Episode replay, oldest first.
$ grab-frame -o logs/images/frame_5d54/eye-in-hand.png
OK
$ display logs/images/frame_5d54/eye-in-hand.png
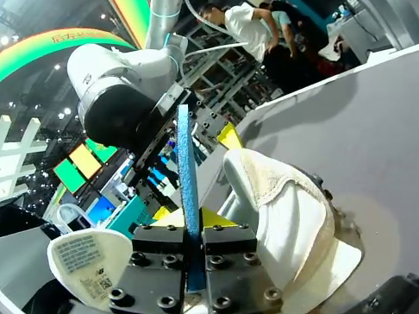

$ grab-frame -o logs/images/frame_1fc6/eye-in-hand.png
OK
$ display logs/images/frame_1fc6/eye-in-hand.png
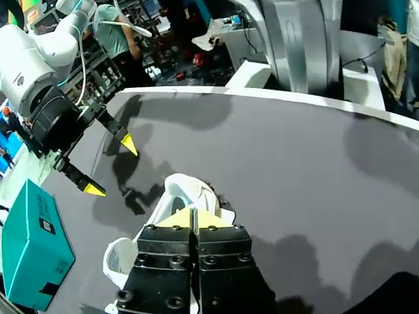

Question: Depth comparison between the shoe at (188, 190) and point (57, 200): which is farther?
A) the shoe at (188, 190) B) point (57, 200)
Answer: B)

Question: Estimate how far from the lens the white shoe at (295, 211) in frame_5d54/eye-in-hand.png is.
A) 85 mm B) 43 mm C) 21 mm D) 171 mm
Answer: A)

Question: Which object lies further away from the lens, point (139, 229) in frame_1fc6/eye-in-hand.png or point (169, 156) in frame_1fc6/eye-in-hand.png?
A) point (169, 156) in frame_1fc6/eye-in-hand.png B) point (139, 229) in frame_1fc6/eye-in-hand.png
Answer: A)

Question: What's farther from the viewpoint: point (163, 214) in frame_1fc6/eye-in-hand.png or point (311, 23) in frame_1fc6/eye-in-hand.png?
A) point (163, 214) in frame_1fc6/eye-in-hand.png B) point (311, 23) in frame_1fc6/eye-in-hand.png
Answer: B)

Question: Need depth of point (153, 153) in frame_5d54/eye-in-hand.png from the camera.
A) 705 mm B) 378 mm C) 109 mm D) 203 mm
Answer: D)

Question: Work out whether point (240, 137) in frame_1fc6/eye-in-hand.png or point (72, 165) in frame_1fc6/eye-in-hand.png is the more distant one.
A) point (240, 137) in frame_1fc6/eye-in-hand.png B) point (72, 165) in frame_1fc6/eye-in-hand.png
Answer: A)

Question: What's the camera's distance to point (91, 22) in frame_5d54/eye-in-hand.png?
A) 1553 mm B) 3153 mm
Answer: B)

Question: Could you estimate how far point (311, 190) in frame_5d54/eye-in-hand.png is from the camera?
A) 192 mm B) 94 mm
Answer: B)

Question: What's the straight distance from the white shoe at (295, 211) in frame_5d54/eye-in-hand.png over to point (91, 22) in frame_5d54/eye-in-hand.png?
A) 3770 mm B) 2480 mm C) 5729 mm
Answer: C)

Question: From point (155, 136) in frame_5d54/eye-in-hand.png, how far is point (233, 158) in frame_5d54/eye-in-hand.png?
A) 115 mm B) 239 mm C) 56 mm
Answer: A)

